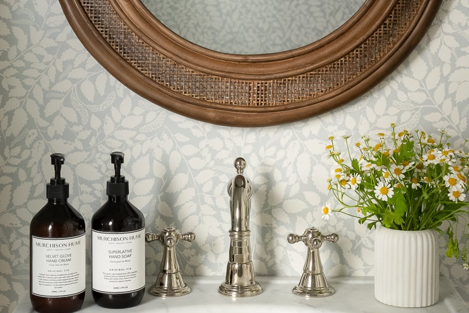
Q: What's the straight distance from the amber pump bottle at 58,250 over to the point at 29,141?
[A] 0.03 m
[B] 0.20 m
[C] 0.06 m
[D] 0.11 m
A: B
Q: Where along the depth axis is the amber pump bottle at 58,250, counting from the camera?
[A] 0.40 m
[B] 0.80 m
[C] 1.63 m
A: C
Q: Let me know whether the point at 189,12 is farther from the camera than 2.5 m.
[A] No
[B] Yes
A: A
